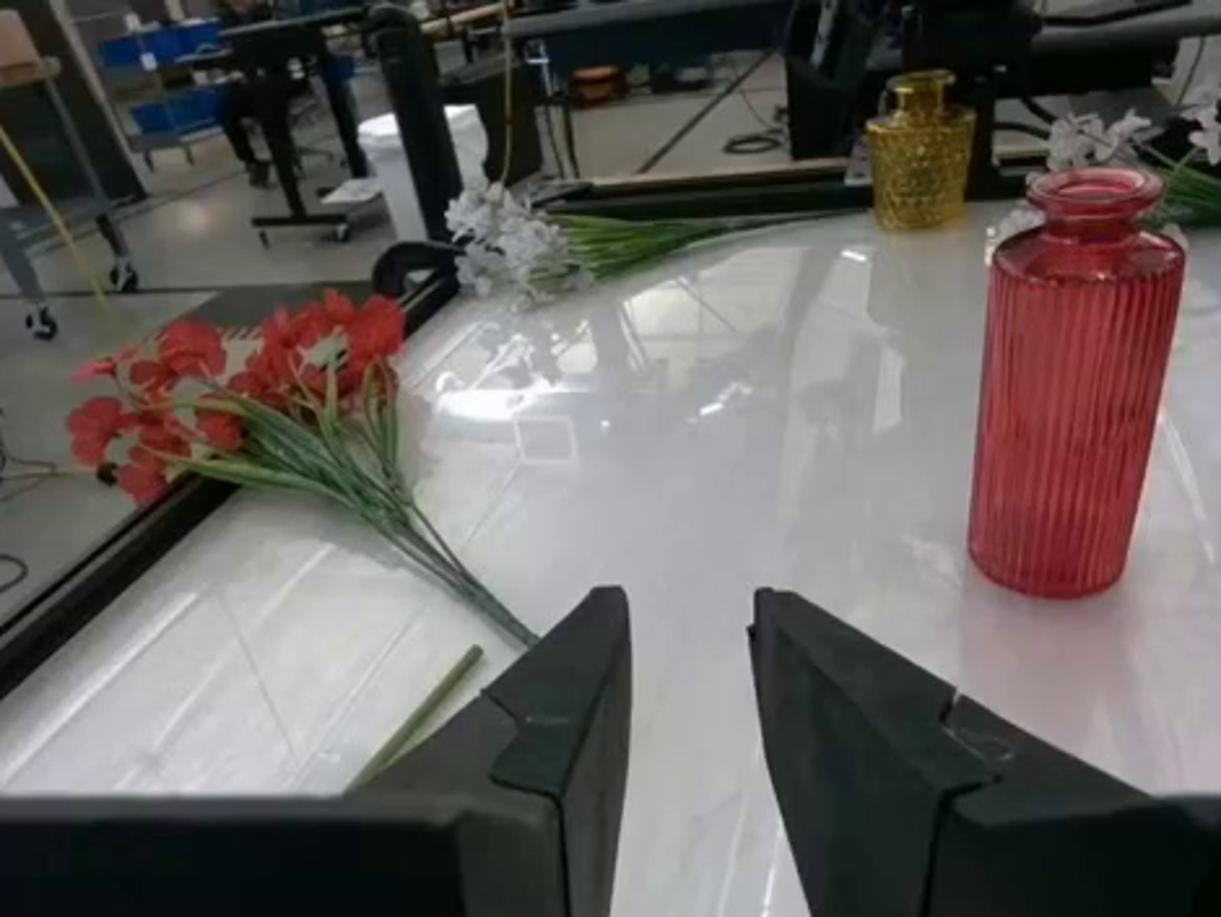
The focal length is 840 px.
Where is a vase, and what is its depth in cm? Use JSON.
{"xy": [1087, 274], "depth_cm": 23.3}
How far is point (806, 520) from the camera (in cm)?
34.5
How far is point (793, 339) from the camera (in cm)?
49.3
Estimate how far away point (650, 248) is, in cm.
64.6
